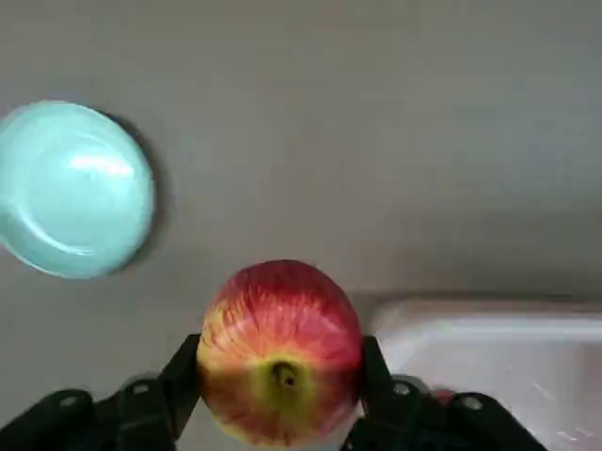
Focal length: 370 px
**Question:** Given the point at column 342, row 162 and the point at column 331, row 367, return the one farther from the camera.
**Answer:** The point at column 342, row 162

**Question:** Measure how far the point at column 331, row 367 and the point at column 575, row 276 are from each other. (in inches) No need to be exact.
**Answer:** About 17 inches

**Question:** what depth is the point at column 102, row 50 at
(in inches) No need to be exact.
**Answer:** About 16 inches

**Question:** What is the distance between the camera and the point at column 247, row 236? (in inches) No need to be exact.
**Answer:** About 17 inches

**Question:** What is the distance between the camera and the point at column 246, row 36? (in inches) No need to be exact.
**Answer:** About 16 inches

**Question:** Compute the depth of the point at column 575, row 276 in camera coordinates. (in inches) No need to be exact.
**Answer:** About 17 inches

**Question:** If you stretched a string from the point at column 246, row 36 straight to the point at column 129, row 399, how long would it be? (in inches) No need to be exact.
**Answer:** About 16 inches

